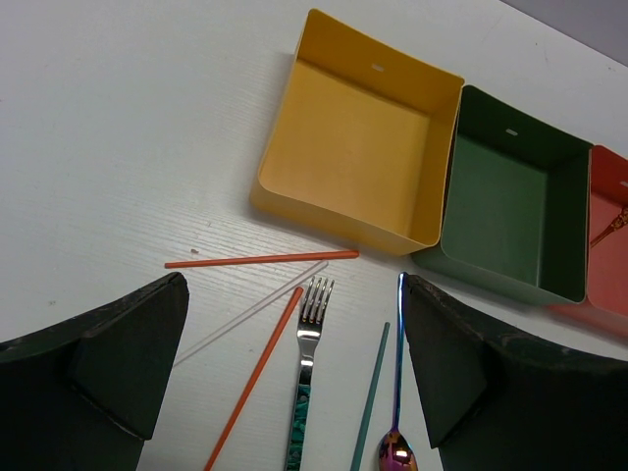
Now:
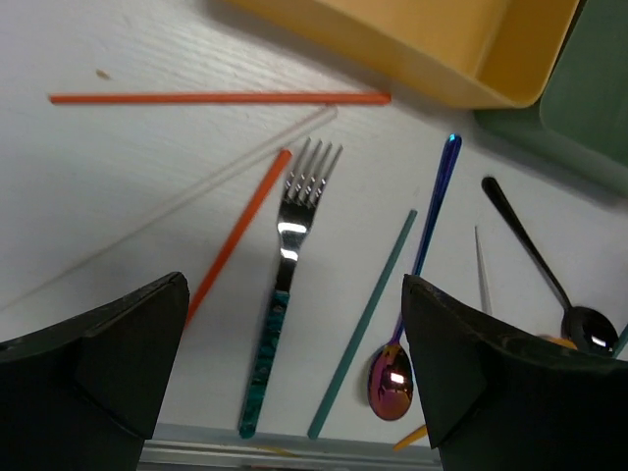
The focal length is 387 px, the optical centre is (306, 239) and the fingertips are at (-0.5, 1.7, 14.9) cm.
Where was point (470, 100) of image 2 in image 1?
[404, 248]
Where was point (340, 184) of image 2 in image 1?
[335, 309]
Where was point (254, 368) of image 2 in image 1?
[288, 453]
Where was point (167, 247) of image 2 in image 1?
[225, 355]
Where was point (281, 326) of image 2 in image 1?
[306, 414]
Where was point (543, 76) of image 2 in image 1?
[438, 226]
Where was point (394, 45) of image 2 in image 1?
[354, 222]
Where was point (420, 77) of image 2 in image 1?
[373, 238]
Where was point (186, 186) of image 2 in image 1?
[239, 313]
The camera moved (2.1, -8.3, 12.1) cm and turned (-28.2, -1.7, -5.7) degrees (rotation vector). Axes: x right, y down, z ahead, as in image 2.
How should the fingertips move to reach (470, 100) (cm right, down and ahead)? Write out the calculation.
Same point in image 1: (404, 248)
Lens distortion: small
Without the rotation = (404, 248) rotated by (28.2, 1.7, 5.7) degrees = (437, 55)
Shift in y = 55 - 100 = -45 px
Pixels from centre = 55 - 239 = -184 px
Depth = (focal length · move down - pixels from centre · move ahead) / shift = (387 · (-8.3) - (-184) · 12.1) / (-45) = (-3212.1 - (-2226.4)) / (-45) = -985.7 / (-45) = 21.9 cm
Right of the camera = (x - centre x) · depth / focal length = (470 - 306) · 21.9 / 387 = 9.3 cm
Down from the camera = (y - centre y) · depth / focal length = (100 - 239) · 21.9 / 387 = -7.9 cm
From the fingertips = (right, down, depth) - fingertips = (9.3, -7.9, 21.9) - (-0.5, 1.7, 14.9) = (9.8, -9.6, 7.0) cm
Between the fingers? no
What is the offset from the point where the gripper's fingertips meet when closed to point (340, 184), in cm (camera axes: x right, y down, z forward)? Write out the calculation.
Same point in image 1: (335, 309)
Lens distortion: small
Without the rotation = (335, 309) rotated by (28.2, 1.7, 5.7) degrees = (350, 117)
Shift in y = 117 - 184 = -67 px
Pixels from centre = 117 - 239 = -122 px
Depth = (focal length · move down - pixels from centre · move ahead) / shift = (387 · (-8.3) - (-122) · 12.1) / (-67) = (-3212.1 - (-1476.2)) / (-67) = -1735.9 / (-67) = 25.9 cm
Right of the camera = (x - centre x) · depth / focal length = (340 - 306) · 25.9 / 387 = 2.3 cm
Down from the camera = (y - centre y) · depth / focal length = (184 - 239) · 25.9 / 387 = -3.7 cm
From the fingertips = (right, down, depth) - fingertips = (2.3, -3.7, 25.9) - (-0.5, 1.7, 14.9) = (2.8, -5.4, 11.0) cm
Between the fingers? no
